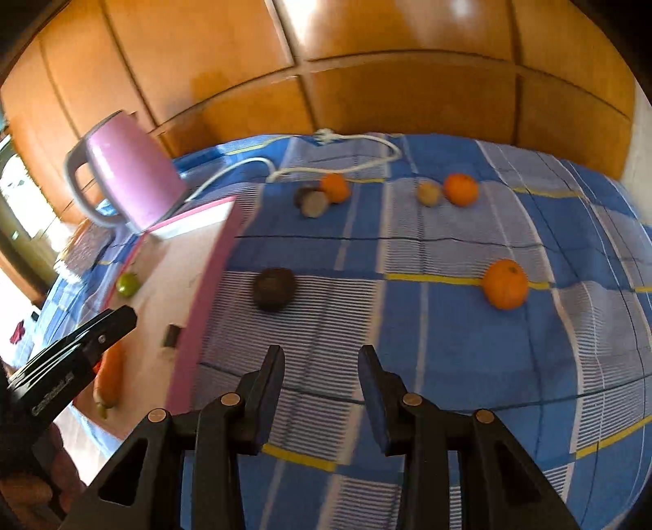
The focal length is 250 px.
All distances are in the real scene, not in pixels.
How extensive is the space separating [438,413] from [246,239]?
0.27 meters

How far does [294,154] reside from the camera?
38.0cm

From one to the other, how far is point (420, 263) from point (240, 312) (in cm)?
16.8

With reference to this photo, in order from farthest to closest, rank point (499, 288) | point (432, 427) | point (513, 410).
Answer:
point (499, 288) > point (513, 410) > point (432, 427)

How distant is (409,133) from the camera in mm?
373

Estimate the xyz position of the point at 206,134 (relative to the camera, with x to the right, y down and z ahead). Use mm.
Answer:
(-252, -331, 441)

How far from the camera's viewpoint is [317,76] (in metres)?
0.32

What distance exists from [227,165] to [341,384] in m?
0.48

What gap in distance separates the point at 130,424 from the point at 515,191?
507 mm

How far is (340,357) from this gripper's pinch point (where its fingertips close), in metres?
0.05

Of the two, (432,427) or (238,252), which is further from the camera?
(238,252)

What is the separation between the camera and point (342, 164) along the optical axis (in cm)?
31.2

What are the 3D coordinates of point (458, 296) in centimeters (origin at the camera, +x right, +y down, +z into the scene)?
(11.1, 0.9, 18.0)

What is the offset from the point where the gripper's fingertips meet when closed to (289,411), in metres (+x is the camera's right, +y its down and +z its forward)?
(-0.023, 0.050, 0.026)

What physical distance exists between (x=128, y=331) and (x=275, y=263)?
15.4cm

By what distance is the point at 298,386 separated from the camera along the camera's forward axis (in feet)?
0.54

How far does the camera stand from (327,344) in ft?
0.60

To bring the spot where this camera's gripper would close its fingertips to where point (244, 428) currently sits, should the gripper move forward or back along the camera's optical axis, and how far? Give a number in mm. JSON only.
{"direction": "back", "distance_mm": 64}

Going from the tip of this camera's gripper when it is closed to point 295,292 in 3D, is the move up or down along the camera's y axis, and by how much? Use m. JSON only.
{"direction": "up", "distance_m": 0.030}

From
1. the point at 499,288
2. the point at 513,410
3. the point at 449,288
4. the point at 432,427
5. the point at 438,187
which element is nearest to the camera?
the point at 432,427

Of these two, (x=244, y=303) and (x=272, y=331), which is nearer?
(x=272, y=331)

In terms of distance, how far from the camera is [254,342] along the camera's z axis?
19.7cm

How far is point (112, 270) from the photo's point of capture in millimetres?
359

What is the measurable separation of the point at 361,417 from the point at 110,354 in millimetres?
264

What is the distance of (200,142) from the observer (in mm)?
458

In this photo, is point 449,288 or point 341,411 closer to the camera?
point 341,411

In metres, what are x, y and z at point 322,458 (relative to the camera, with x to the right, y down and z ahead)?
(0.001, 0.109, 0.130)
